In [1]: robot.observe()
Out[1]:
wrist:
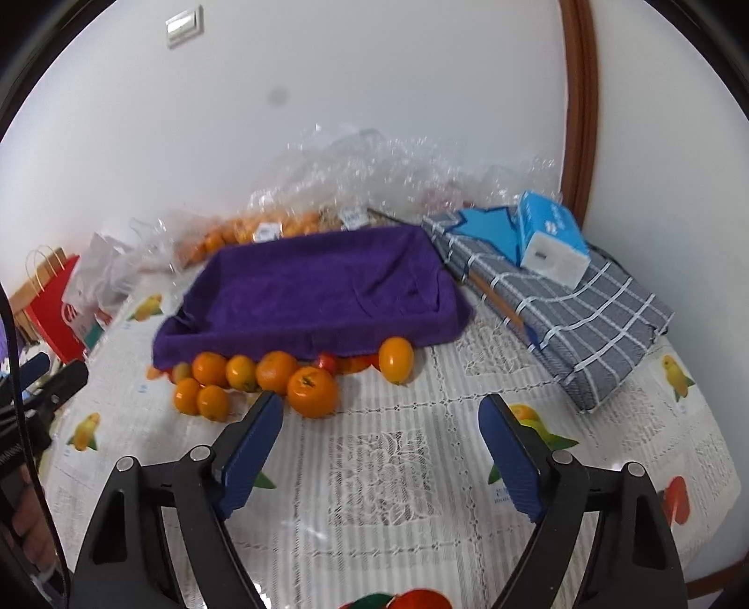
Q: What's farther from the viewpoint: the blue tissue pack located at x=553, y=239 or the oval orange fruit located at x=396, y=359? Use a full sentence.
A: Of the blue tissue pack located at x=553, y=239 and the oval orange fruit located at x=396, y=359, the more distant from the viewpoint is the blue tissue pack.
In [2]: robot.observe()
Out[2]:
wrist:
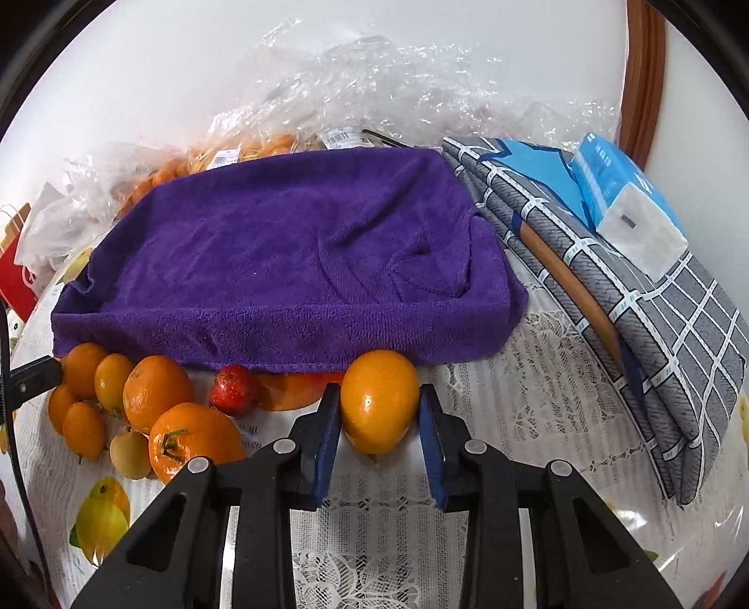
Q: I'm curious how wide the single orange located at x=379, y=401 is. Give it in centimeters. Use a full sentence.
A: The real width of the single orange located at x=379, y=401 is roughly 2.9 centimeters.
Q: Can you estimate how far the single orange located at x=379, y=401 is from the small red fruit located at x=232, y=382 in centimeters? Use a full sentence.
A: A string stretched from the small red fruit located at x=232, y=382 to the single orange located at x=379, y=401 would measure 6.5 centimeters.
